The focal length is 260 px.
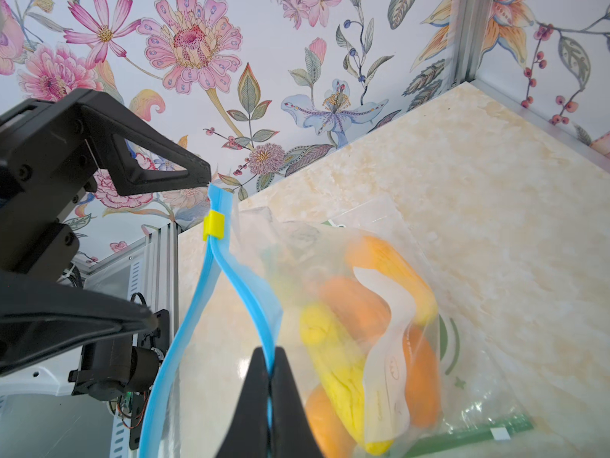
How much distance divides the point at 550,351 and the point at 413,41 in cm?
49.4

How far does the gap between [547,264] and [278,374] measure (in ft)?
1.366

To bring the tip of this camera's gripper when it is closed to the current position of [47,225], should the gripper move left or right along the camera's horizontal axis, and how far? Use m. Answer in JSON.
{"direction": "left", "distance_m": 0.122}

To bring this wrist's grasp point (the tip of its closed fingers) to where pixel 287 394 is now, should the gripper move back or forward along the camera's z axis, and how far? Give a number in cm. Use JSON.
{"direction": "back", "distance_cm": 2.4}

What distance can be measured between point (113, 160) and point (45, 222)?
0.151ft

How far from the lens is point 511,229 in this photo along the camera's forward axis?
0.391m

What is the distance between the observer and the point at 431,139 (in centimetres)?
50.1

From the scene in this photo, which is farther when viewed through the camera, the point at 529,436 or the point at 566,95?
the point at 566,95

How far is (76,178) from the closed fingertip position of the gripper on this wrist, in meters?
0.143

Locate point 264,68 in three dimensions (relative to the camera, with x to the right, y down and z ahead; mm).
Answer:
(-74, -266, 440)

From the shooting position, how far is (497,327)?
1.134 feet

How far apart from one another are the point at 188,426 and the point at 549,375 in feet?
1.542

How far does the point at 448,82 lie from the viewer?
0.594 meters

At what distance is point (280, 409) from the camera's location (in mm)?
68

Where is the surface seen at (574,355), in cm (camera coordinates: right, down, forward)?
(28.3, 12.5, 31.7)

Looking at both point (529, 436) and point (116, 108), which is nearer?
point (116, 108)

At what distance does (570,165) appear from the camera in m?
0.408

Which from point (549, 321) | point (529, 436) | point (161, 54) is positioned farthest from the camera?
point (161, 54)

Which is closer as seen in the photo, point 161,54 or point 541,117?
point 161,54

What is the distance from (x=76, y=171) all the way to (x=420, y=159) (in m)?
0.498

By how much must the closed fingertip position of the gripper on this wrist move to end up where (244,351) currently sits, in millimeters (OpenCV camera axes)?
(-90, 140, 324)

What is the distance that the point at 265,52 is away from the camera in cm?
42.3

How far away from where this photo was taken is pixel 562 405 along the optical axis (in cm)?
30.3

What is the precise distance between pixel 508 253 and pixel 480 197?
8.9 cm

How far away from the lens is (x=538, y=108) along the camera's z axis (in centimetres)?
48.0

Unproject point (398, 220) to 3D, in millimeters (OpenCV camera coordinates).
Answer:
(151, -15, 447)

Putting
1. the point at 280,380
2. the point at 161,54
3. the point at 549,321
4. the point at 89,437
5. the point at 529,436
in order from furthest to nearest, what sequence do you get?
the point at 89,437
the point at 161,54
the point at 549,321
the point at 529,436
the point at 280,380
